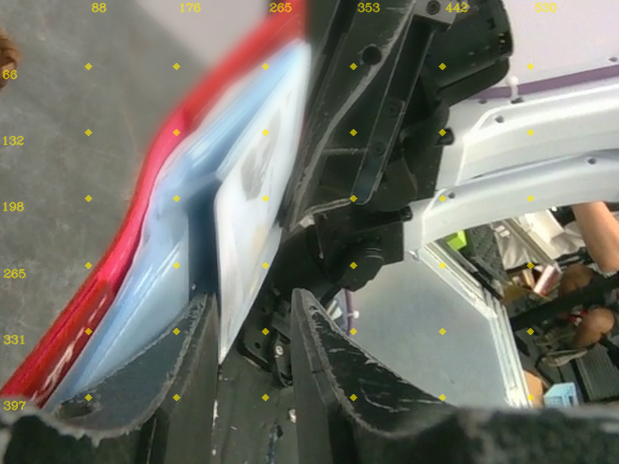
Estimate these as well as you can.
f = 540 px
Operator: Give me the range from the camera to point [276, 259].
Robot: 48.7 cm
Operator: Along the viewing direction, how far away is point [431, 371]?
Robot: 67.6 cm
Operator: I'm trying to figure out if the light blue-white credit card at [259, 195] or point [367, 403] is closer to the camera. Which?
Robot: point [367, 403]
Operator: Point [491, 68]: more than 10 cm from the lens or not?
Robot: yep
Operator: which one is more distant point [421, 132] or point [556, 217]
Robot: point [556, 217]
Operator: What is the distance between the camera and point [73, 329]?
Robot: 10.6 cm
